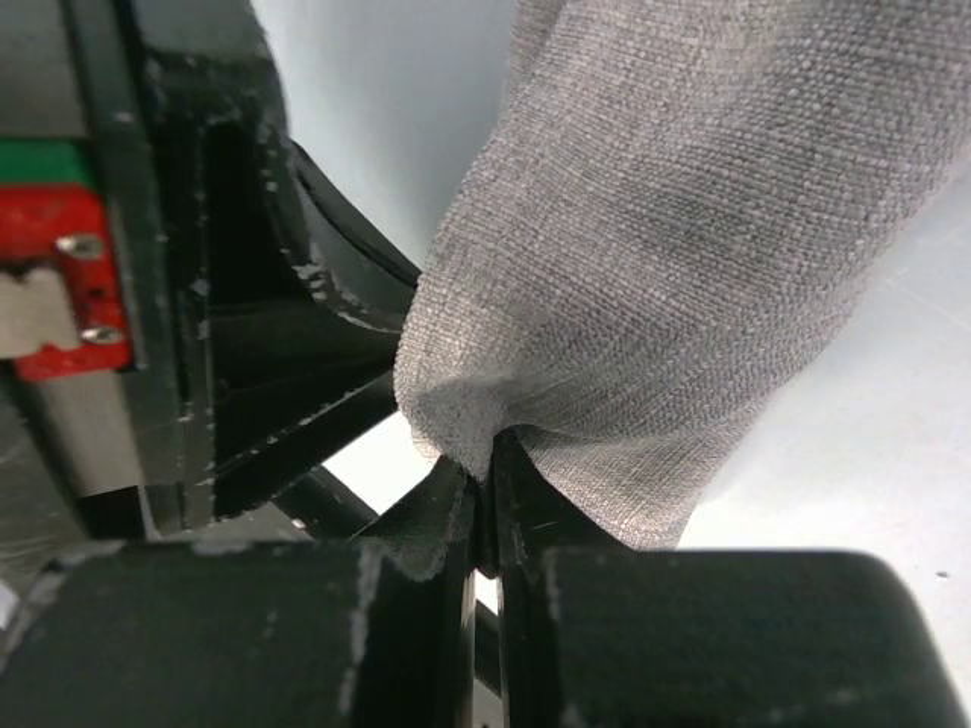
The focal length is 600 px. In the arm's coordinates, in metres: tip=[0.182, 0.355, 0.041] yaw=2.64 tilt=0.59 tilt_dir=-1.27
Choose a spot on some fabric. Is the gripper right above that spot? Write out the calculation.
Fabric: pixel (683, 197)
Spot straight below the gripper: (532, 369)
Error right in the image: about 0.042 m
Error up in the image: about 0.062 m
Image right, in the arm's axes = (cos(yaw), sin(yaw)) = (cos(2.64), sin(2.64)) = (-0.877, 0.481)
Image up, in the arm's axes = (-sin(yaw), cos(yaw)) = (-0.481, -0.877)
Move = error right * image right + error up * image up = 0.042 * (-0.877, 0.481) + 0.062 * (-0.481, -0.877) = (-0.067, -0.034) m
Goal = tip + move = (0.182, 0.355) + (-0.067, -0.034) = (0.115, 0.321) m
Length of the move = sqrt((-0.067)^2 + (-0.034)^2) = 0.075 m
Lined up (within 0.02 m)? 0.075 >= 0.02, so no
